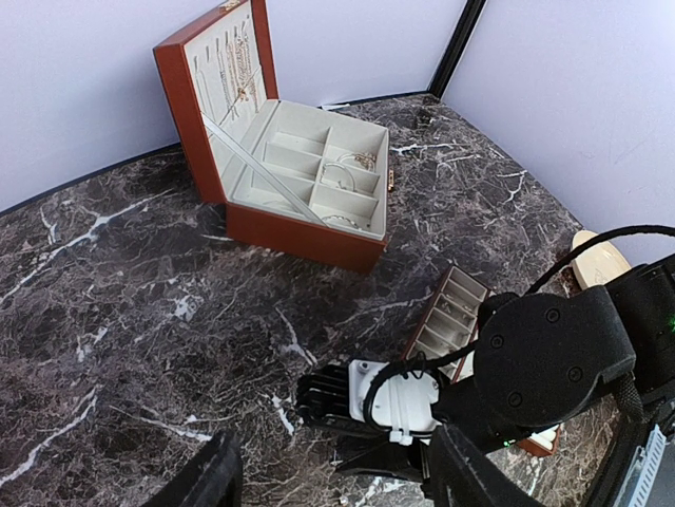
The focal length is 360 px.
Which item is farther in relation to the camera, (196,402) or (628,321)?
(196,402)

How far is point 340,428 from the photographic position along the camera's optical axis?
187 mm

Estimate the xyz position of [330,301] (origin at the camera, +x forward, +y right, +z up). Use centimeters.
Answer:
(38.7, 0.2, -5.0)

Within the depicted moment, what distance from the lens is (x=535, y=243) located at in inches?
21.19

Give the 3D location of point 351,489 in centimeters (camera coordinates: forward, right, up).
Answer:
(27.3, 2.0, -20.6)

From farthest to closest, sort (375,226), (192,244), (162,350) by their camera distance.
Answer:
(375,226) → (192,244) → (162,350)

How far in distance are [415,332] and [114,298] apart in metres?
0.315

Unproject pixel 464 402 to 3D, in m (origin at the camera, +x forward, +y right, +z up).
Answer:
(0.199, 0.083, -0.090)

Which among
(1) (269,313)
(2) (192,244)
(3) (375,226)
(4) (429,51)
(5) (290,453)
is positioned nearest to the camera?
(5) (290,453)

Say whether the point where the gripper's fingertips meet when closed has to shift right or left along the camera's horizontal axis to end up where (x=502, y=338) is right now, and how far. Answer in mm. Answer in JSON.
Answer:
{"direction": "right", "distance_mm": 74}

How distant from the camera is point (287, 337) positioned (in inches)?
13.82

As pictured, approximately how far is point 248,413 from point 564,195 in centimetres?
78.0

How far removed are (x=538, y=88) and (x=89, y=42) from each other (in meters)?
0.825

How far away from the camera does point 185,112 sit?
0.914 ft

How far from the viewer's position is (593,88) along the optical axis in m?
0.548

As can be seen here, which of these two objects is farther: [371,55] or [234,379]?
[371,55]

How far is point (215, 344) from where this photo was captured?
1.077ft

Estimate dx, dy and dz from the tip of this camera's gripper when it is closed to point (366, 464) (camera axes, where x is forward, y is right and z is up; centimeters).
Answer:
(13.3, 2.4, -9.3)

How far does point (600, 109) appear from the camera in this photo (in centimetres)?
55.4

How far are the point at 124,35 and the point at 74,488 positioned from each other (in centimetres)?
47.5

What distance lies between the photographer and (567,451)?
32.6cm

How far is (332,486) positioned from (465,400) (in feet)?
0.512

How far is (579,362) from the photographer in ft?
0.386

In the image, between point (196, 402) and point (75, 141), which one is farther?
point (75, 141)

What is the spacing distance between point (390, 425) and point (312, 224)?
0.765 feet

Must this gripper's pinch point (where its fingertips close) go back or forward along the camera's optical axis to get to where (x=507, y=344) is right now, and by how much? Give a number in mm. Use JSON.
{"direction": "forward", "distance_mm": 48}

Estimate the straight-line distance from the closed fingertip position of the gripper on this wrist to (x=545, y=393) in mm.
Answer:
91
